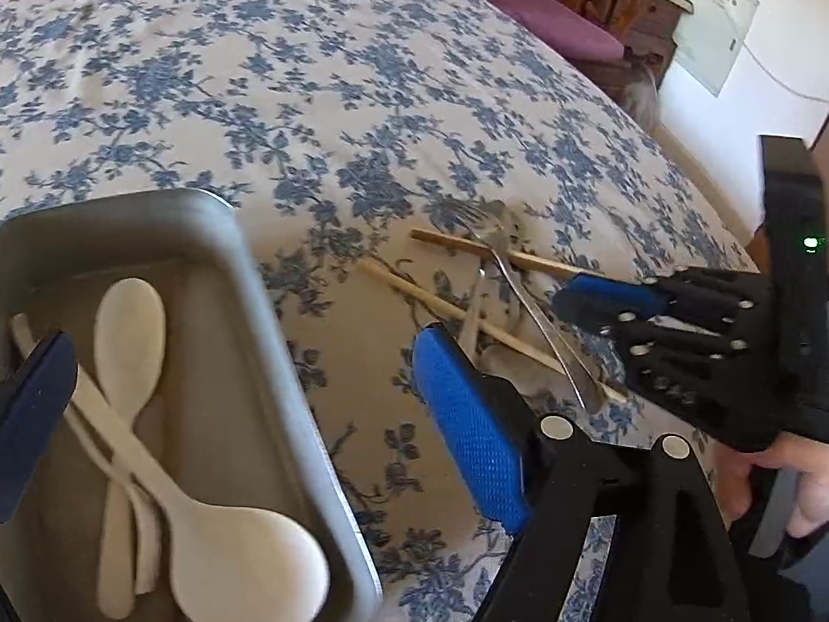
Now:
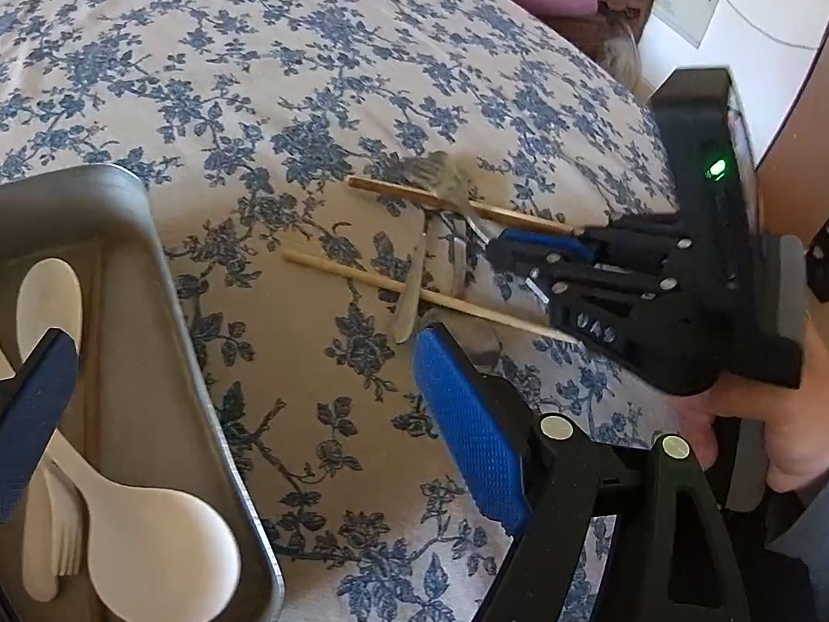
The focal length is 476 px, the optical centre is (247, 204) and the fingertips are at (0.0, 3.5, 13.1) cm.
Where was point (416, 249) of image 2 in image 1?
[473, 288]
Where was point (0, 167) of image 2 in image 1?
[63, 177]
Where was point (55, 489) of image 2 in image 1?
[140, 507]
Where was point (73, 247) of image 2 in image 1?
[150, 267]
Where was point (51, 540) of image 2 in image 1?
[134, 559]
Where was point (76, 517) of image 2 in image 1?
[157, 535]
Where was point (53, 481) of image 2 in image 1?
[137, 498]
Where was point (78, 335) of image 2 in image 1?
[160, 354]
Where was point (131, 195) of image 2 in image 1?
[218, 222]
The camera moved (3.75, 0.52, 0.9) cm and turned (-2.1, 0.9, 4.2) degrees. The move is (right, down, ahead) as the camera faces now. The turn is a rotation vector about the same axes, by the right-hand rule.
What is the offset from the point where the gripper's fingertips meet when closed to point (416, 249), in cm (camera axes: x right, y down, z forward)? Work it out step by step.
Match in image 1: (473, 288)
Lens distortion: too large to triangulate
Depth by eye: about 24.8 cm
Right of the camera: about 9.3 cm
Down from the camera: about 2.5 cm
From the fingertips = (right, down, depth) - fingertips = (9.3, 2.5, 24.8) - (0.0, 3.5, 13.1) = (9.3, -1.0, 11.7) cm
Would the fingertips close on that exact spot? no
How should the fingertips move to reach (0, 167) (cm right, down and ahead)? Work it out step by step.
Match in image 1: (63, 177)
Lens distortion: too large to triangulate
Depth by eye: about 29.1 cm
Right of the camera: about -16.7 cm
Down from the camera: about -2.5 cm
From the fingertips = (right, down, depth) - fingertips = (-16.7, -2.5, 29.1) - (0.0, 3.5, 13.1) = (-16.7, -6.0, 16.0) cm
Would the fingertips close on that exact spot? no
